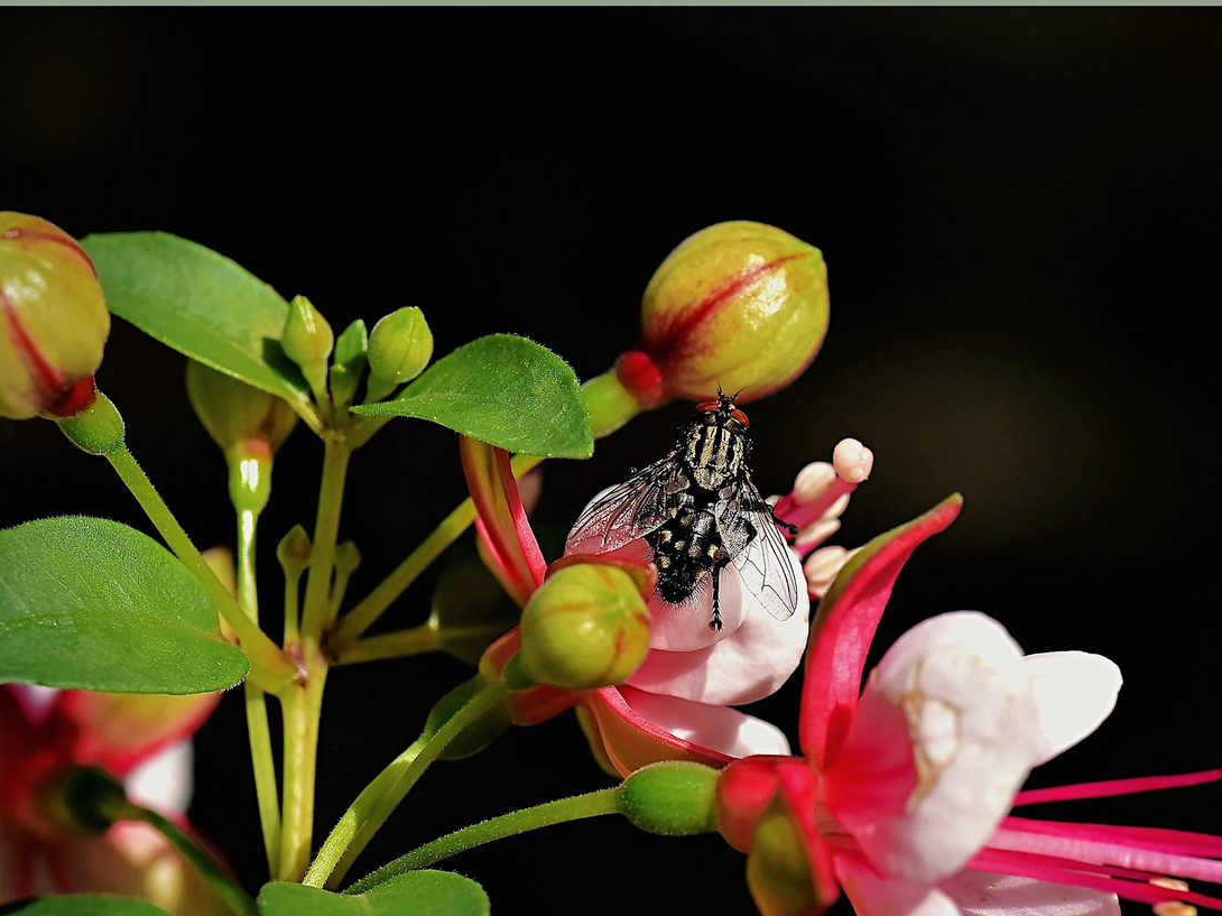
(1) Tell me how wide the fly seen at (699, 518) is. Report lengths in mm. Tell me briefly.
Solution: The fly seen at (699, 518): about 11 mm.
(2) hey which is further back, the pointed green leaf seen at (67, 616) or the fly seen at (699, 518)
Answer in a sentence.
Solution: It's the fly.
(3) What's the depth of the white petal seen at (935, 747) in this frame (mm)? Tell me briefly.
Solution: Maybe 105 mm.
